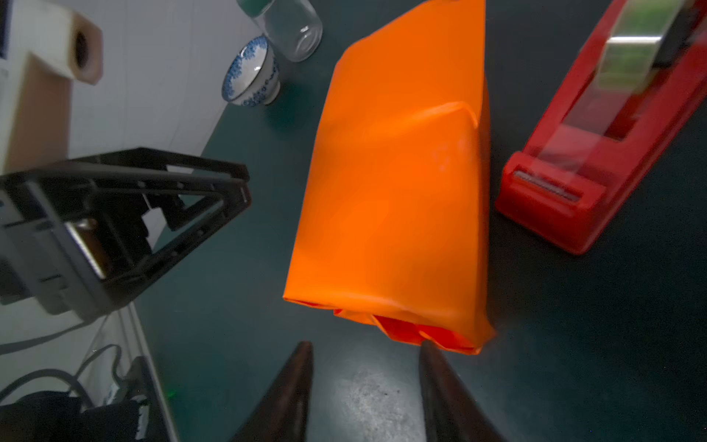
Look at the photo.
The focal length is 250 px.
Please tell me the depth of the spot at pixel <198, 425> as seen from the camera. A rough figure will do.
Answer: 0.30 m.
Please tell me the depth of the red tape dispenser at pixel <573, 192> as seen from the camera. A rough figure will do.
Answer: 0.12 m.
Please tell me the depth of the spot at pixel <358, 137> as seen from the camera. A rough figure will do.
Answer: 0.19 m.
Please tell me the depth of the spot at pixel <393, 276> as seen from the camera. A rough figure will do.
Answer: 0.14 m.
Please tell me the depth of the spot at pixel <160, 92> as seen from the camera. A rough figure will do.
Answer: 0.51 m.
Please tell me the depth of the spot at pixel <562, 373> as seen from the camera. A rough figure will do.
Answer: 0.15 m.
